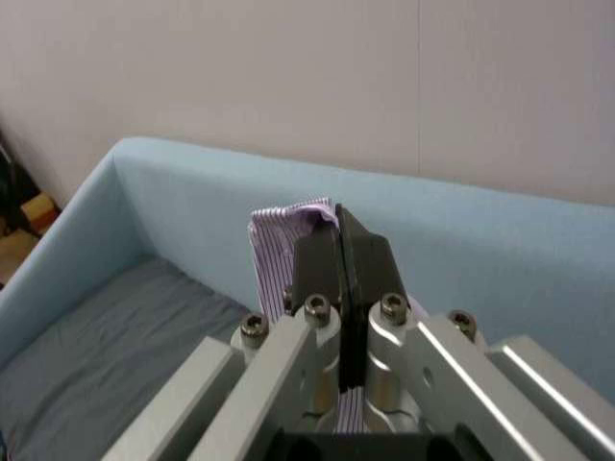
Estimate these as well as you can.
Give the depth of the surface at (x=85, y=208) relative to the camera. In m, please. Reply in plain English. The surface at (x=85, y=208) sits 1.16 m from the camera.
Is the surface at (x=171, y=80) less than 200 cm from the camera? yes
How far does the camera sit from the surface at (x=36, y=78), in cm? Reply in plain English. Relative to the camera, the surface at (x=36, y=78) sits at a depth of 172 cm.
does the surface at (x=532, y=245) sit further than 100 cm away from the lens no
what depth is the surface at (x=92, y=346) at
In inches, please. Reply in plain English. The distance from the camera to the surface at (x=92, y=346) is 38 in.
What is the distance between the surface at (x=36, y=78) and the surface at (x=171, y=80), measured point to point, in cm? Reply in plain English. In the real scene, the surface at (x=36, y=78) and the surface at (x=171, y=80) are separated by 128 cm, point to point.
